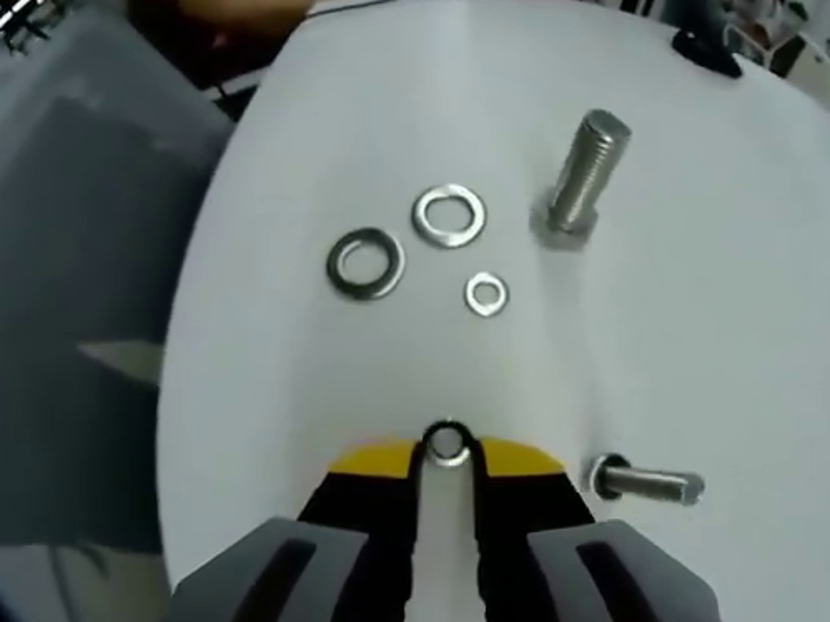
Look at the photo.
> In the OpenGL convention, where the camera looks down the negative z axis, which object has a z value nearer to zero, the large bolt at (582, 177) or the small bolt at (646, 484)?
the small bolt
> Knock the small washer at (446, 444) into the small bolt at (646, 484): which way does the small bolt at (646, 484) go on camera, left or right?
right
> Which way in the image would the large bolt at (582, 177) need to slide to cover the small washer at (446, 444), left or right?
left
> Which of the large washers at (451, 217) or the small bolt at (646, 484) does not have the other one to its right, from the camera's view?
the small bolt
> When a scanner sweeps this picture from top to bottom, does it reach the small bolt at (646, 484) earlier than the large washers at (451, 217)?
no
